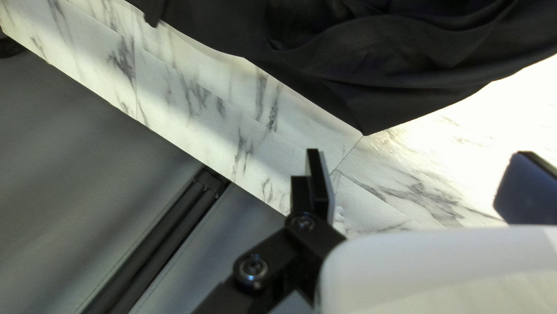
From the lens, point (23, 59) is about 576 mm away.
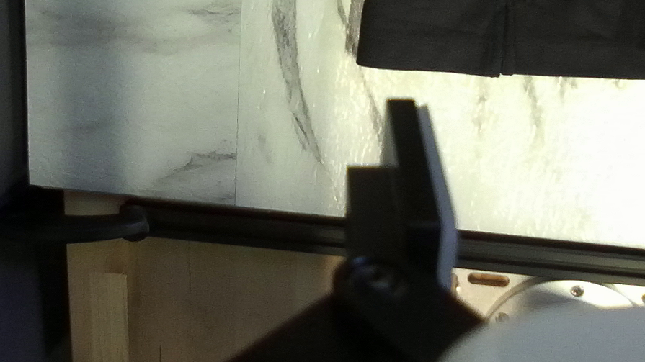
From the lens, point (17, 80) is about 562 mm away.
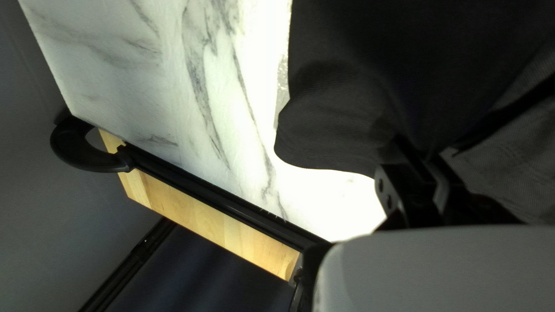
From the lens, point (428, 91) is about 144 mm away.
